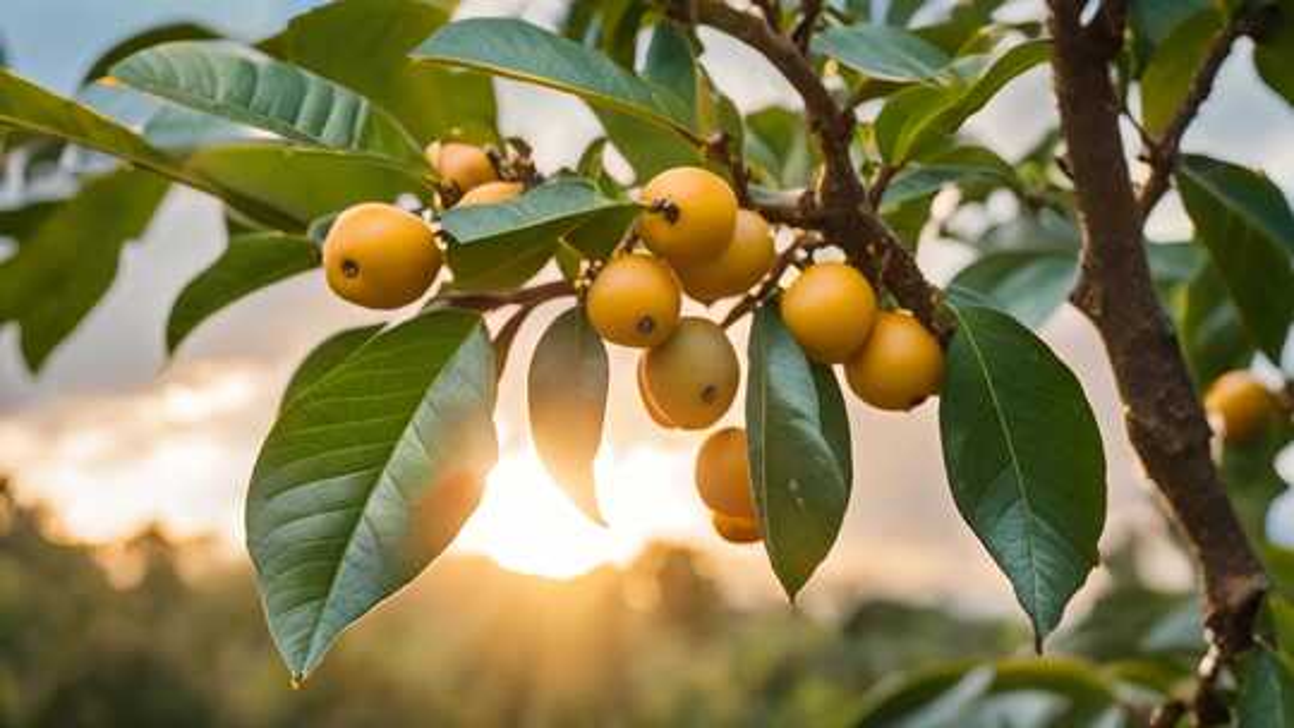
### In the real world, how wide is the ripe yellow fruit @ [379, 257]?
0.034 m, roughly.

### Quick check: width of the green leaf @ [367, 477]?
About 0.060 m, judging by the image.

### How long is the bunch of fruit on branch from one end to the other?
I'd guess 0.187 m.

